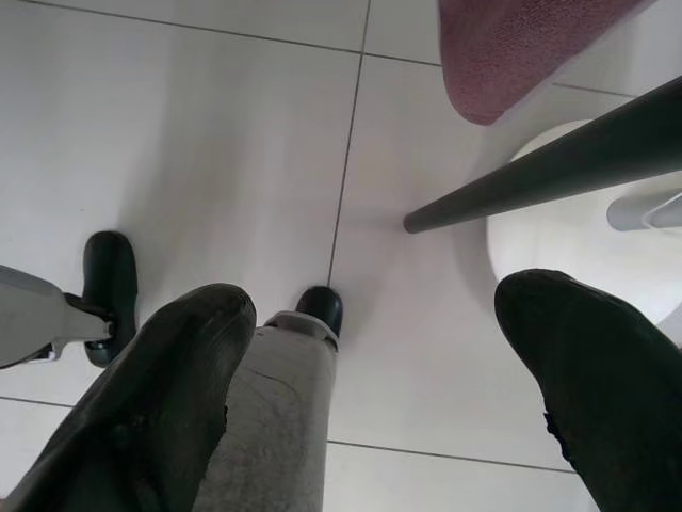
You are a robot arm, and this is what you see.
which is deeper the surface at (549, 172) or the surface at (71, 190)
The surface at (71, 190)
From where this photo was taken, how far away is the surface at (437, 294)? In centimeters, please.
About 62.2 centimetres
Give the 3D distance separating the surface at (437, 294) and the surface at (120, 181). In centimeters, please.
About 48.1 centimetres
